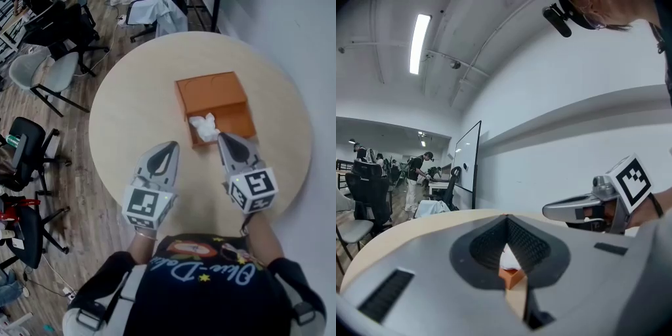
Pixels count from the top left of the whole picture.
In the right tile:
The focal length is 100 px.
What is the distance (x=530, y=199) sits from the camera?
85.2 cm

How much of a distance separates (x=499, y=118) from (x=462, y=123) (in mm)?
2007

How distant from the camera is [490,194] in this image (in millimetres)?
1342

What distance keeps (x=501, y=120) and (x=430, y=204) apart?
1315 mm

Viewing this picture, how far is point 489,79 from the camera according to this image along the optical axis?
5.442 feet

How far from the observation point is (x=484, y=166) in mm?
1582

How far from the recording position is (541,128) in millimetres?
844

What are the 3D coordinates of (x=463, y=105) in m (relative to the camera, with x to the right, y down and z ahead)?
(-1.262, -1.939, 2.676)

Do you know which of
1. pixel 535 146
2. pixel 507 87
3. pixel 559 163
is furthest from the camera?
pixel 507 87

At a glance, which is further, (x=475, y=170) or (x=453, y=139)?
(x=453, y=139)

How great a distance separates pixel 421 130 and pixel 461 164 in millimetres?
1952

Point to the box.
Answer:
(511, 277)

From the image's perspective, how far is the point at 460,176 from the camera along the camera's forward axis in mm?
1524

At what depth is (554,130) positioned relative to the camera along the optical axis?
746mm

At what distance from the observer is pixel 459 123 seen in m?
2.860

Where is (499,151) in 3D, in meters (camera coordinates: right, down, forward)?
(-0.057, -0.213, 1.296)

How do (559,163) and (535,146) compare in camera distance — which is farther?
(535,146)

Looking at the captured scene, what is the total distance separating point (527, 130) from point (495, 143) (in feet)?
1.870
